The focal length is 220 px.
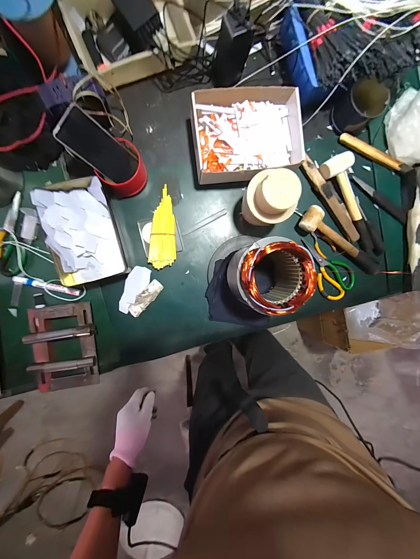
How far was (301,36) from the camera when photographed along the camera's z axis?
1.609 feet

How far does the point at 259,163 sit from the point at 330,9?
33.7 centimetres

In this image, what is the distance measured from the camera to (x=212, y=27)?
1.739 feet

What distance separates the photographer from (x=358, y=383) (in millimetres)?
1525

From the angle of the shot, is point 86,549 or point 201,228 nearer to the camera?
point 86,549

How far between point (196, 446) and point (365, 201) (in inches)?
30.01

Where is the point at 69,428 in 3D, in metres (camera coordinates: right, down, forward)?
(-0.880, 0.937, 1.401)

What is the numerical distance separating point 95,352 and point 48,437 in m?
1.35

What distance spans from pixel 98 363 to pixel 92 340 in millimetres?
63

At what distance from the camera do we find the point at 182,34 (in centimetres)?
54.5

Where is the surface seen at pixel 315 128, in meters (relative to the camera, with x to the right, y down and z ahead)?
(0.281, -0.400, 0.593)

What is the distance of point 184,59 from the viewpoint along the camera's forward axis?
1.643ft

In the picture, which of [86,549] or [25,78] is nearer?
[86,549]

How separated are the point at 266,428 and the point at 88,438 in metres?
1.57

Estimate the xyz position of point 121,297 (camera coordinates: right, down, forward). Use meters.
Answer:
(-0.218, 0.045, 0.553)

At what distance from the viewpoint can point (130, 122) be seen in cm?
54.0

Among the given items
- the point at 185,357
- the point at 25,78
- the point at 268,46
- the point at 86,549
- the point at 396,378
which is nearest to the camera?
the point at 86,549

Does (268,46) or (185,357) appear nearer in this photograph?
(268,46)

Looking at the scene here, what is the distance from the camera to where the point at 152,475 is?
118.8 centimetres

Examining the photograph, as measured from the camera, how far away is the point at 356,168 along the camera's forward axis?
60.5 cm

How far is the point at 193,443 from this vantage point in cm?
54.3

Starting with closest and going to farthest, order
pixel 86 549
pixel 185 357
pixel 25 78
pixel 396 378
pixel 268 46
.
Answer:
pixel 86 549
pixel 25 78
pixel 268 46
pixel 185 357
pixel 396 378

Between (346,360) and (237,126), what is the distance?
154.9cm
